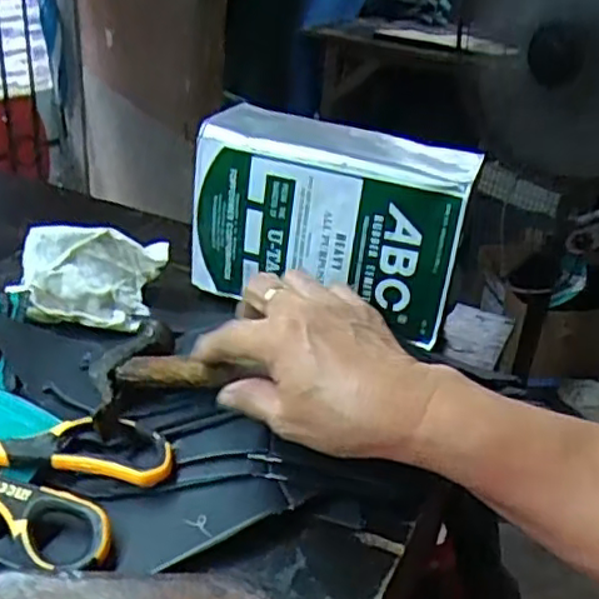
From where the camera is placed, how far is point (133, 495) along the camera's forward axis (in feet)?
1.432

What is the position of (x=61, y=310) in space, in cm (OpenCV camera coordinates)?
(-18.4, 0.9, 59.0)

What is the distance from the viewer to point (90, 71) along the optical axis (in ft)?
6.938

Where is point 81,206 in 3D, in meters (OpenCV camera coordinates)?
(-0.242, -0.103, 0.850)

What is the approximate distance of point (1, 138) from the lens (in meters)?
2.085

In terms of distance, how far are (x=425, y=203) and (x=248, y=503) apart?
0.273m

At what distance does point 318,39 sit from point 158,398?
1.785 metres

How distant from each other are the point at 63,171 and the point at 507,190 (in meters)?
1.283

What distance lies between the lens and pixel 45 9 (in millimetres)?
2141

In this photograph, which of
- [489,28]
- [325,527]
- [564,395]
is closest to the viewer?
[325,527]

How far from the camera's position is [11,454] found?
0.435 m

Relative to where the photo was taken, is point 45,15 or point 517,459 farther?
point 45,15

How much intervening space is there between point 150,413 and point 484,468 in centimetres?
22.4

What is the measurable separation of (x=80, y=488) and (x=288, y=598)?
141 mm

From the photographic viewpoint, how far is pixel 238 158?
24.02 inches

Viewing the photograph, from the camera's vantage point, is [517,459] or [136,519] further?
[136,519]

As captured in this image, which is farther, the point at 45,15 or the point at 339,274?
the point at 45,15

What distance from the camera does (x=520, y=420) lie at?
0.357m

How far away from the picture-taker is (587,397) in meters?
1.785

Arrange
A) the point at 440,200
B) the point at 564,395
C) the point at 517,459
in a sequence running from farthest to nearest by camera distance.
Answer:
the point at 564,395, the point at 440,200, the point at 517,459

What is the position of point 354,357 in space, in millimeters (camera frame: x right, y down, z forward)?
(27, 29, 367)

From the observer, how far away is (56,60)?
7.195 feet

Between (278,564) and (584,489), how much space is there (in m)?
0.178
